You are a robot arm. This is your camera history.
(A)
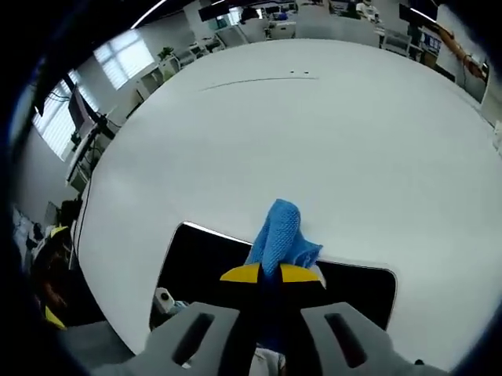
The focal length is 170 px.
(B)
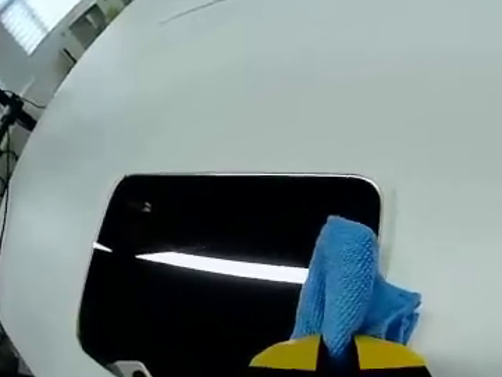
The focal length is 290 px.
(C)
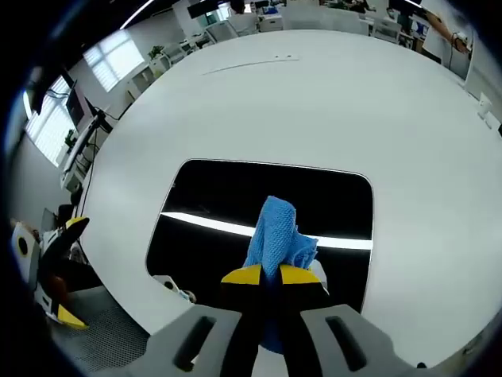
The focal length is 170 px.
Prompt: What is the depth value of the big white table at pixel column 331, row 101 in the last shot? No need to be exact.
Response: 21 centimeters.

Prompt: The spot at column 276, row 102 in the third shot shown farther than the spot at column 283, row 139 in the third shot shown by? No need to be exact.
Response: 4 centimeters.

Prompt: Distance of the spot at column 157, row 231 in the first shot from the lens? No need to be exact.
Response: 18 centimeters.

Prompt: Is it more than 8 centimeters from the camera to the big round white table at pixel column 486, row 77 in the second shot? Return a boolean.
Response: True

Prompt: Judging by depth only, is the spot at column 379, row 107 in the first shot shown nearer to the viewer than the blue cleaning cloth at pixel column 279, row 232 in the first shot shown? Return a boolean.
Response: False

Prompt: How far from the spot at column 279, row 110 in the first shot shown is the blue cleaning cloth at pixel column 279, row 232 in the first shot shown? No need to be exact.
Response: 21 centimeters.

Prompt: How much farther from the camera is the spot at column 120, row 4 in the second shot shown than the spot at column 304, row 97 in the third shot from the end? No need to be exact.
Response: 252 centimeters.

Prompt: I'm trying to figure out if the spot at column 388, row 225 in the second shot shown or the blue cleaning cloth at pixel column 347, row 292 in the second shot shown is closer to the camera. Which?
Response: The blue cleaning cloth at pixel column 347, row 292 in the second shot shown.

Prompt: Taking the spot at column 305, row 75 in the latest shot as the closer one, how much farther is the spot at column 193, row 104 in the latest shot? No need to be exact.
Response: 5 centimeters.

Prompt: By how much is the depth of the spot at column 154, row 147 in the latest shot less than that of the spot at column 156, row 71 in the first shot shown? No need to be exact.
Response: 235 centimeters.

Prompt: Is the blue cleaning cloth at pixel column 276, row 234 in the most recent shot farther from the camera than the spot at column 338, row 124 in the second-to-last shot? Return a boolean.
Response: False

